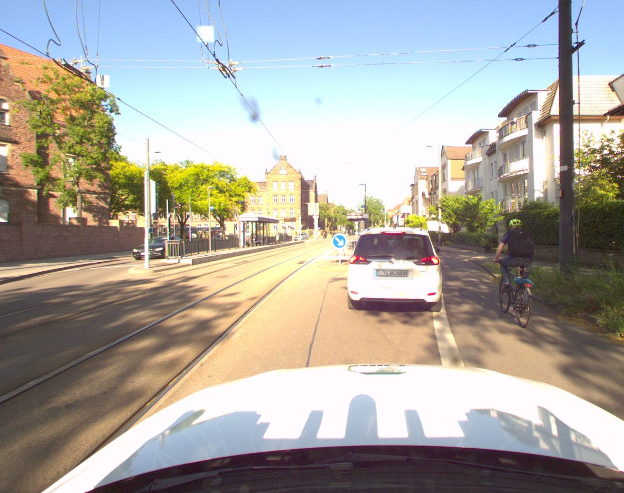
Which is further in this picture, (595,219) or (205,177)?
(205,177)

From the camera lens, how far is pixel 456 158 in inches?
1822

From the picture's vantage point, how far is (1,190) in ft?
117

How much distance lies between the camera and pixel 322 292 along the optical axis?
30.1 ft

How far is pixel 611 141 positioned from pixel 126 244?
3703cm

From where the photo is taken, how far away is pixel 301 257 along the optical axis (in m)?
22.4

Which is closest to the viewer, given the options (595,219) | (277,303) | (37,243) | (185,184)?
(277,303)

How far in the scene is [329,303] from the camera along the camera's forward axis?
7.64 metres

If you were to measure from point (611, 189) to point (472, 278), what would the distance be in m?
10.7

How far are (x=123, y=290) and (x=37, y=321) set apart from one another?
3796 mm

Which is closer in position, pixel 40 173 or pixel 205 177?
pixel 40 173

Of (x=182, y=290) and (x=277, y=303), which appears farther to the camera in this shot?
(x=182, y=290)

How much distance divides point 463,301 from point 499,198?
25.4 metres

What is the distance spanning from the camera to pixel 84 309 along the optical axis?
28.5 feet

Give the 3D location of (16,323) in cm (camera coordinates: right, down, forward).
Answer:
(-524, 136, 755)

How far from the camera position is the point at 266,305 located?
7.88 meters

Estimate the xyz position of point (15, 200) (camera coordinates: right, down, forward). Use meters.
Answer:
(-25.72, -4.14, 36.45)

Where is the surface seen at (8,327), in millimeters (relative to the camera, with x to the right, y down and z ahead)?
(-5078, 1353, 7171)

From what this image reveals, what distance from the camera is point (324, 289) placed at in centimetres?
950

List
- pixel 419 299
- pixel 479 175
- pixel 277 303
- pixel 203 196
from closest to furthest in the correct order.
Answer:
pixel 419 299 < pixel 277 303 < pixel 479 175 < pixel 203 196

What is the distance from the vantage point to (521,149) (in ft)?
78.8

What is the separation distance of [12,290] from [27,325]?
616 cm

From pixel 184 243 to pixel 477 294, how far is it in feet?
49.8
